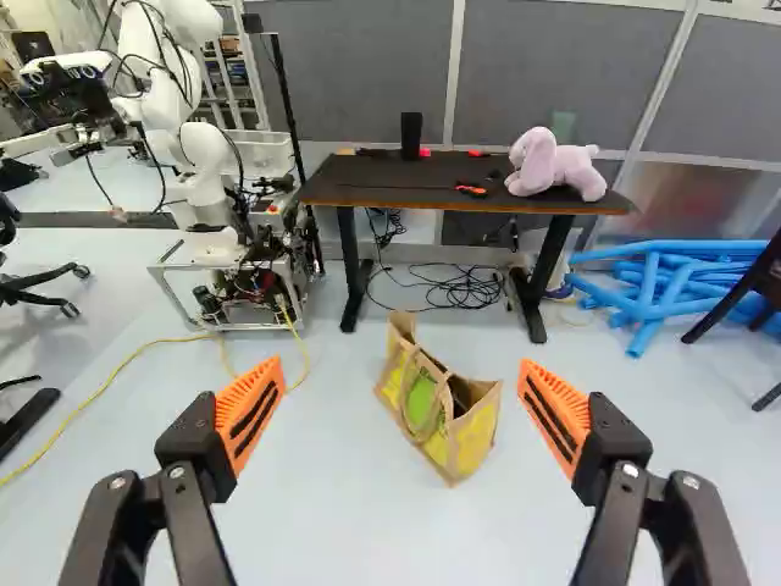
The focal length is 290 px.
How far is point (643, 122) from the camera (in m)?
1.23
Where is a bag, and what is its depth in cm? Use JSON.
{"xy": [446, 412], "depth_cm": 76.0}
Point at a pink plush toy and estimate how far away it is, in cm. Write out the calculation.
Position in the image: (543, 164)
Edge pixels: (512, 160), (592, 166)
Apparent size = √((592 − 512)² + (166 − 160)²) = 80 px
Physical size ≈ 23.8 cm
Depth = focal length × physical size / apparent size = 290 × 23.8 / 80 = 86.3 cm
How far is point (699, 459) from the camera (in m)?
0.94
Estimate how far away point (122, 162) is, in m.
3.39
